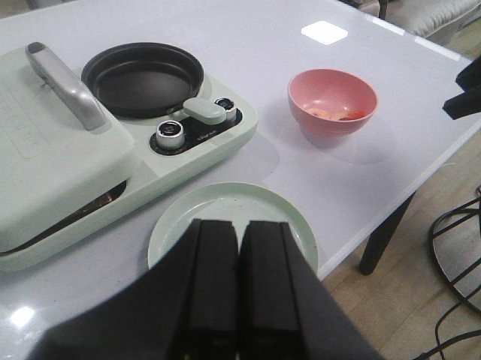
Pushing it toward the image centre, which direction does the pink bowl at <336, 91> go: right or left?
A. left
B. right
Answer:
A
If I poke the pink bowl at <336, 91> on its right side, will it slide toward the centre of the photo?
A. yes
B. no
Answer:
A
